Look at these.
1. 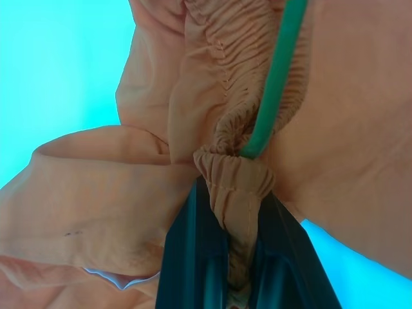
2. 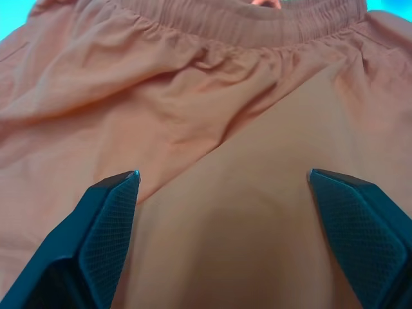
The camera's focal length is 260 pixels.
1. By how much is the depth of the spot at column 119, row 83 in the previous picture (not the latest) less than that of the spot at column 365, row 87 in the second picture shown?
2.2 cm
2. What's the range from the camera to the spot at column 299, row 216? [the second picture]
9.7 cm
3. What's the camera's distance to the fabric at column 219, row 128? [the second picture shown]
12.1 cm
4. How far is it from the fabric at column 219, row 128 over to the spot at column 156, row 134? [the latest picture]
3.0 cm
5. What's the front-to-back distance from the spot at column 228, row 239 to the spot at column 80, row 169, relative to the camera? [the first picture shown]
3.7 cm
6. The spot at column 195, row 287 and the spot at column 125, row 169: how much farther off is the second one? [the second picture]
2.9 cm
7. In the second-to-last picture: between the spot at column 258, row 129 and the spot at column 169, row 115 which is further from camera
The spot at column 169, row 115
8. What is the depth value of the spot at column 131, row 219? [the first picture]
9.0 cm
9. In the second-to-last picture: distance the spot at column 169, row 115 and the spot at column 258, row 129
3.7 cm
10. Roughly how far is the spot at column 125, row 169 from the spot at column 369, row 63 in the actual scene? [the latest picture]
14.4 cm
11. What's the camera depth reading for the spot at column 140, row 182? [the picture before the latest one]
9.4 cm
